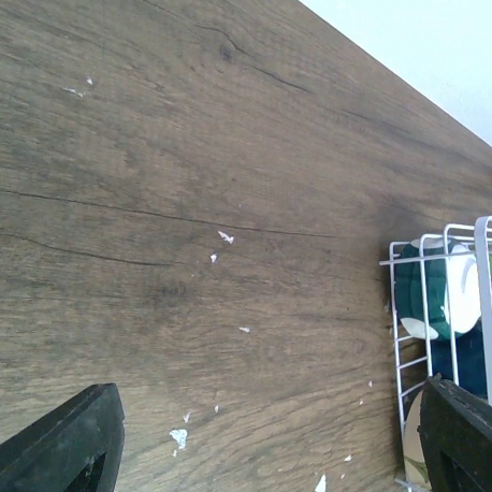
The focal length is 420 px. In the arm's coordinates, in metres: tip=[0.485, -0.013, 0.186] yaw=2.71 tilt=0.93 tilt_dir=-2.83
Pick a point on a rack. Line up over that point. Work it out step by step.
Rack: at (479, 223)
Where the gripper would land: (40, 355)
Offset right in the image ≈ 0.320 m
Offset up in the image ≈ 0.098 m
Image right, in the arm's axes = (cos(yaw), sin(yaw)) = (cos(2.71), sin(2.71)) = (-0.908, 0.418)
Image up, in the arm's axes = (-sin(yaw), cos(yaw)) = (-0.418, -0.908)
Move = offset right * image right + offset up * image up = 0.320 * (-0.908, 0.418) + 0.098 * (-0.418, -0.908) = (-0.332, 0.045) m
Target = tip + move = (0.485, -0.013) + (-0.332, 0.045) = (0.153, 0.032) m
Distance to move = sqrt((-0.332)^2 + 0.045^2) = 0.335 m
Already lined up (within 0.02 m)? 0.335 >= 0.02, so no
